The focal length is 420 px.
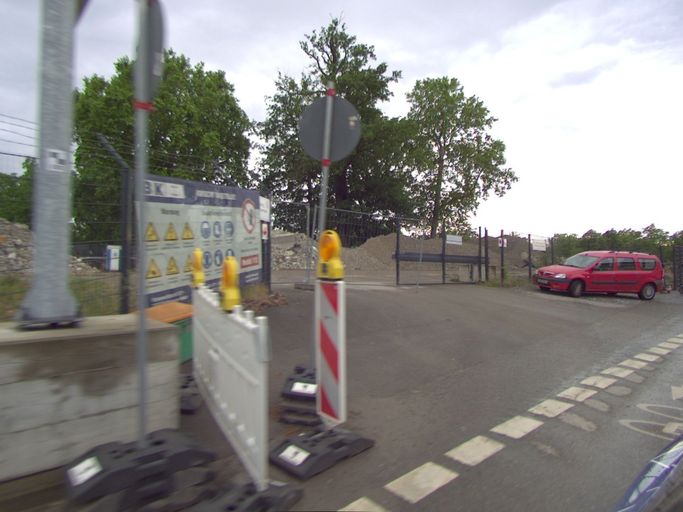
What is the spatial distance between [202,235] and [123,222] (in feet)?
5.15

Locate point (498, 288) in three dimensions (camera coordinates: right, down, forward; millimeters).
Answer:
(5404, 1066, 14864)

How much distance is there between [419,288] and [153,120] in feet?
35.0

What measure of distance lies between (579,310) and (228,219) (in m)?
9.25

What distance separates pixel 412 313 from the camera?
29.2ft

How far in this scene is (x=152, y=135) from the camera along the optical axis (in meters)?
2.46

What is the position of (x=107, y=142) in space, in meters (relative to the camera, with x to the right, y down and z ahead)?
(-2.85, -1.32, 5.03)

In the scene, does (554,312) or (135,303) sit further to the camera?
(554,312)

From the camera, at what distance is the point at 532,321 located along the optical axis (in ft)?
30.4

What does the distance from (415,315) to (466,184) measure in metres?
41.4

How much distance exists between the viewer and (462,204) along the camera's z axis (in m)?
50.2

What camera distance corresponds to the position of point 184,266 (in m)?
5.96

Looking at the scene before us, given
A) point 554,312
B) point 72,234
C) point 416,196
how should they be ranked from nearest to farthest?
point 72,234
point 554,312
point 416,196

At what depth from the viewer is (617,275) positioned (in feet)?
49.6

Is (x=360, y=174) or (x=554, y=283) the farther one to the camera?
(x=360, y=174)

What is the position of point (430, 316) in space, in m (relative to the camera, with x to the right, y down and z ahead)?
(1.81, 1.19, 8.73)

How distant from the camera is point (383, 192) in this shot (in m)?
40.8

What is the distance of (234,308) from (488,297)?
7.75 metres

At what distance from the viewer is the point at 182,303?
5.92 meters

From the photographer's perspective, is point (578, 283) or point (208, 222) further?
point (578, 283)

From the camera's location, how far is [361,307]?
8.81 meters

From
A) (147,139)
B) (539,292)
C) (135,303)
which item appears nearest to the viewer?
(147,139)

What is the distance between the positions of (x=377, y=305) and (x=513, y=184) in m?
41.3
